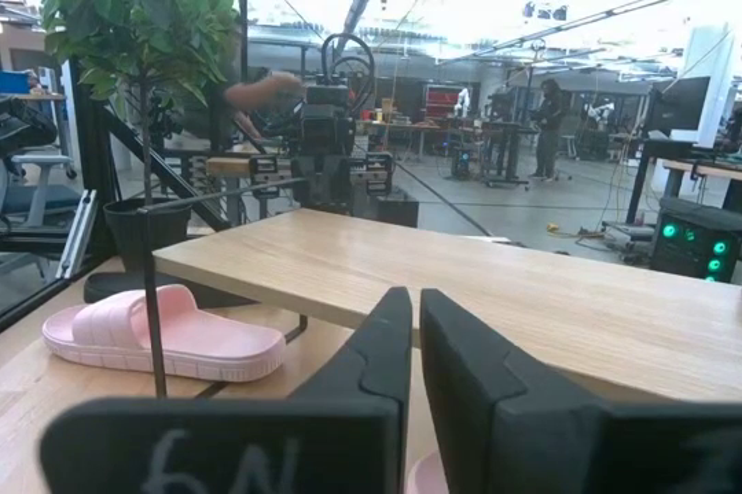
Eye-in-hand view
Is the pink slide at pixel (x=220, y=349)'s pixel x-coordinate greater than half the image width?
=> no
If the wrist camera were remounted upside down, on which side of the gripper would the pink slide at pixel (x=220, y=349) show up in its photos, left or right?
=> right
